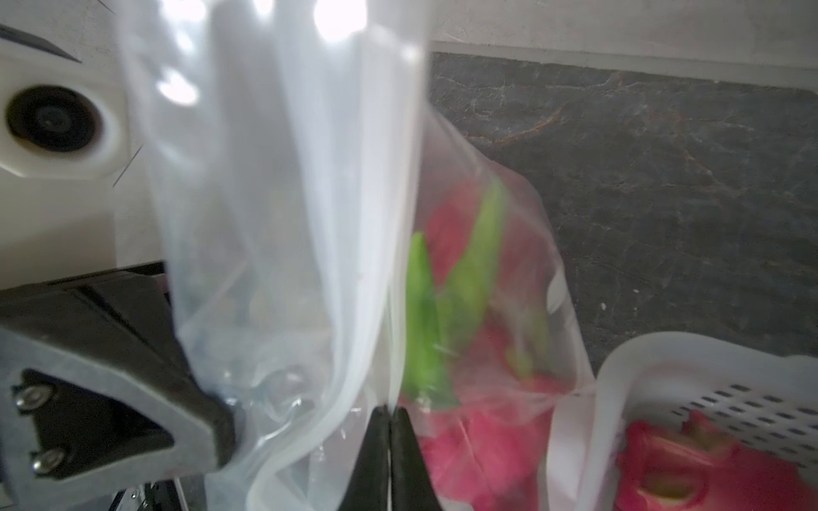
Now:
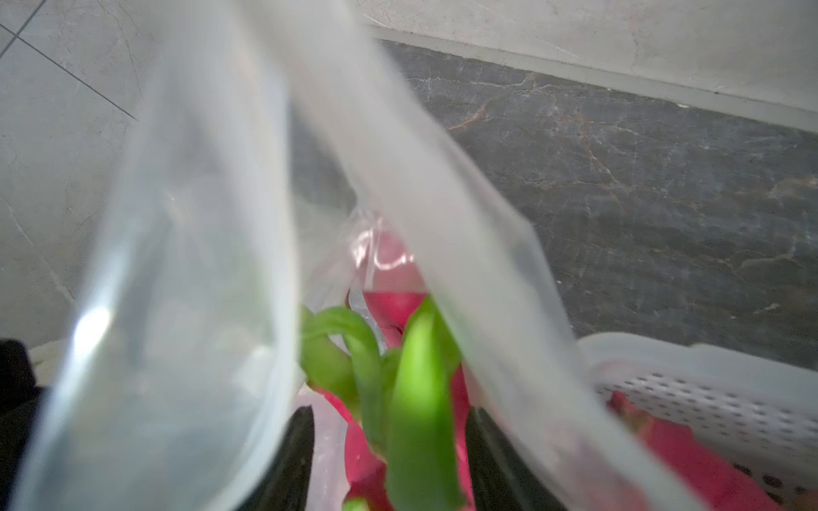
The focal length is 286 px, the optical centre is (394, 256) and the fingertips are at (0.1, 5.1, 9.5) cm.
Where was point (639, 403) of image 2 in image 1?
[727, 428]
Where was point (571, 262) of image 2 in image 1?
[652, 270]
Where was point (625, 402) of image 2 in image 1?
[703, 422]
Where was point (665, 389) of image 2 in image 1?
[757, 411]
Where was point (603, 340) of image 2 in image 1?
[668, 340]
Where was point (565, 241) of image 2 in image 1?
[647, 248]
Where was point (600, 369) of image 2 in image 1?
[665, 373]
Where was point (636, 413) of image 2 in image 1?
[715, 432]
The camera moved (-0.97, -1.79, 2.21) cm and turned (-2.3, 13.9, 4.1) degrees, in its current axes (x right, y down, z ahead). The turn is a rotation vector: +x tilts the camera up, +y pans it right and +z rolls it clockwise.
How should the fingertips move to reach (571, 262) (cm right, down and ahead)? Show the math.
Match in image 1: (652, 270)
Lens distortion: small
With the camera's turn undone = (652, 270) rotated by (2.3, -13.9, -4.1) degrees = (547, 244)
Parallax in x = 547 - 571 = -24 px
Pixels from centre = 547 - 394 = 153 px
Depth = (focal length * move right - pixels from centre * move ahead) / parallax = (286 * (-0.97) - 153 * 2.21) / (-24) = (-277.42 - 338.13) / (-24) = -615.55 / (-24) = 25.6 cm
Right of the camera = (x - centre x) * depth / focal length = (571 - 394) * 25.6 / 286 = 15.8 cm
Down from the camera = (y - centre y) * depth / focal length = (262 - 256) * 25.6 / 286 = 0.5 cm
From the fingertips = (right, down, depth) - fingertips = (15.8, 0.5, 25.6) - (0.1, 5.1, 9.5) = (15.7, -4.6, 16.1) cm
Between the fingers? no
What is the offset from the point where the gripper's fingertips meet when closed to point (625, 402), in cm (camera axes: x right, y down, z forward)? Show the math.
Match in image 1: (703, 422)
Lens distortion: small
With the camera's turn undone = (703, 422) rotated by (2.3, -13.9, -4.1) degrees = (586, 362)
Parallax in y = 362 - 402 = -40 px
Pixels from centre = 362 - 256 = 106 px
Depth = (focal length * move down - pixels from centre * move ahead) / parallax = (286 * (-1.79) - 106 * 2.21) / (-40) = (-511.94 - 234.26) / (-40) = -746.2 / (-40) = 18.7 cm
Right of the camera ~ 15.2 cm
Down from the camera ~ 8.9 cm
From the fingertips = (right, down, depth) - fingertips = (15.2, 8.9, 18.7) - (0.1, 5.1, 9.5) = (15.1, 3.8, 9.2) cm
Between the fingers? no
